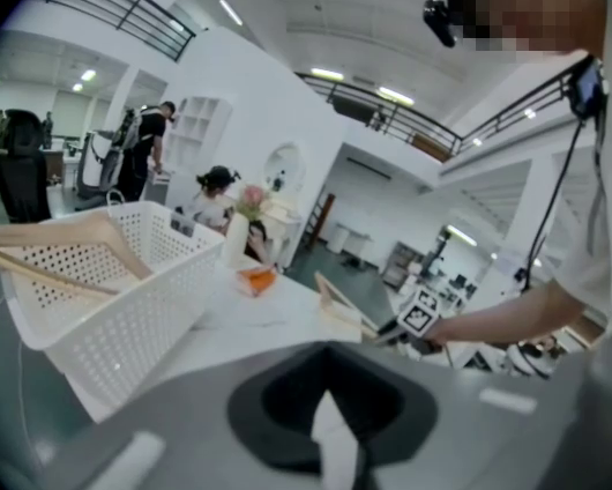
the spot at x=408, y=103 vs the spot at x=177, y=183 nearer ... the spot at x=177, y=183
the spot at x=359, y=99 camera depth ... 3.26 m
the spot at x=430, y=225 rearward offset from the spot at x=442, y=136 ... 1.18 m
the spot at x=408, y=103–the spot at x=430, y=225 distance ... 4.36 m
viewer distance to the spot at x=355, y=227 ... 4.42 m
